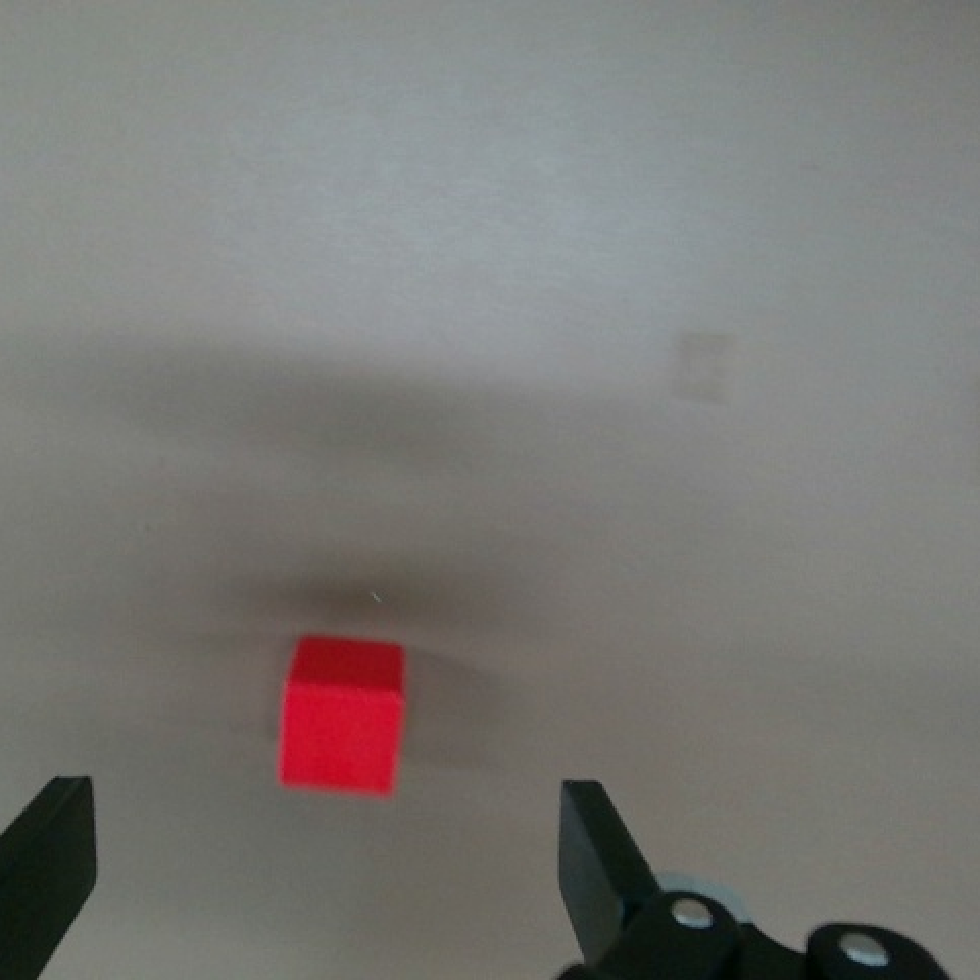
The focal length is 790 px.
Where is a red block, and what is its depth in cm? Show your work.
Position in the image: (344, 695)
Opposite edges: (335, 788), (350, 640)
Apparent size = √((350 − 335)² + (788 − 640)²) = 149 px
Actual size ≈ 6.5 cm
Depth = focal length × actual size ÷ apparent size = 790 × 6.5 ÷ 149 = 34.5 cm
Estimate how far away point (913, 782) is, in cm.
37.9
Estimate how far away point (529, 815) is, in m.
0.391
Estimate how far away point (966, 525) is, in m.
0.346
